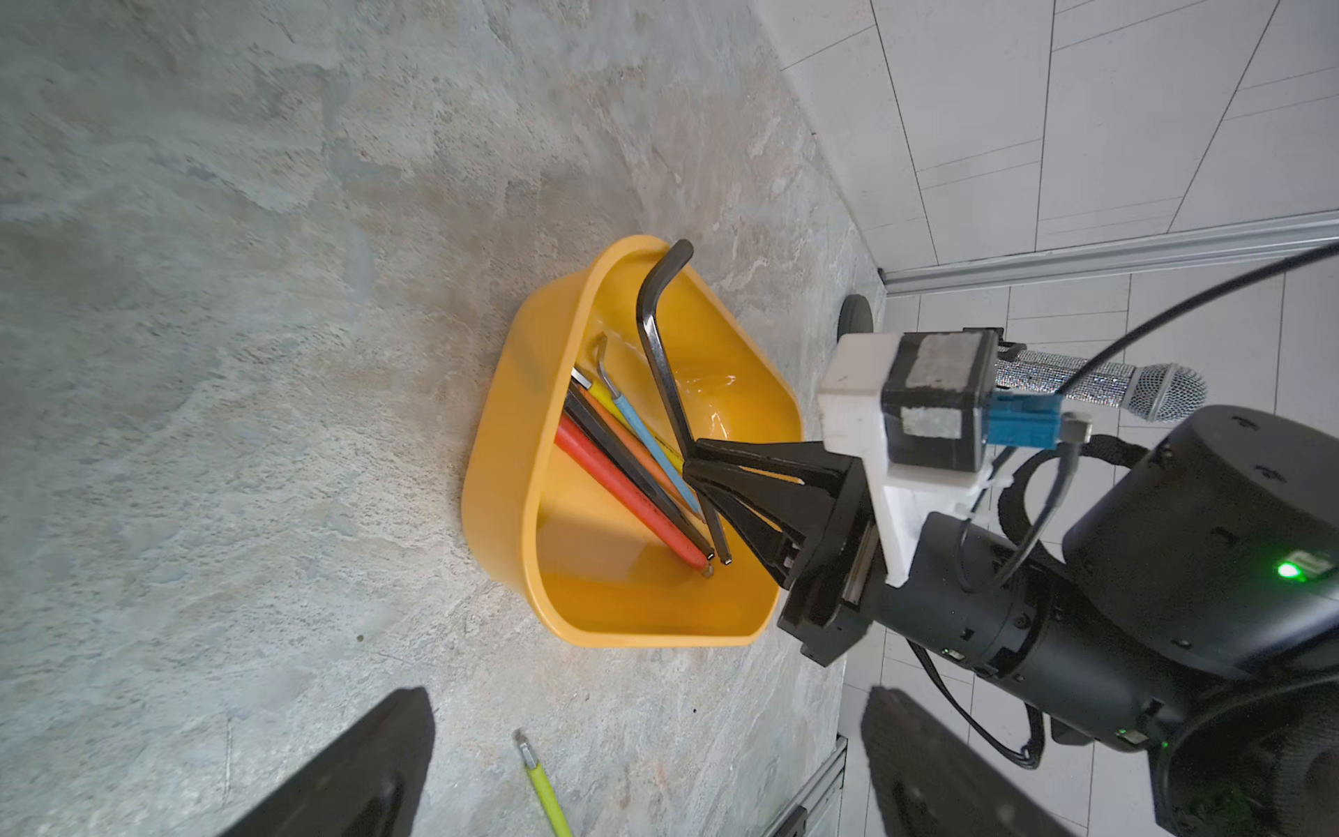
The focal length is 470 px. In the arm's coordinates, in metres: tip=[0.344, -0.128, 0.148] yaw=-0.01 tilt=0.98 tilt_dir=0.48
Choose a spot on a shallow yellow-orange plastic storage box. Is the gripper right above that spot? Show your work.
Shallow yellow-orange plastic storage box: pixel (555, 538)
Going straight down, the gripper lands at: (366, 569)
Offset right in the image: about 0.090 m
Offset up in the image: about -0.008 m (measured parallel to the ground, though from here the point appears above the landing spot)
Image right, in the arm's axes = (cos(yaw), sin(yaw)) = (cos(-0.01), sin(-0.01)) = (1.000, -0.010)
Image up, in the arm's axes = (-sin(yaw), cos(yaw)) = (0.010, 1.000)
Move = offset right * image right + offset up * image up = 0.090 * (1.000, -0.010) + (-0.008) * (0.010, 1.000) = (0.090, -0.009) m
New position = tip + move = (0.344, -0.128) + (0.090, -0.009) = (0.434, -0.137) m
Length of the move = sqrt(0.090^2 + (-0.009)^2) = 0.090 m
Lined up (within 0.02 m)? 0.090 >= 0.02, so no
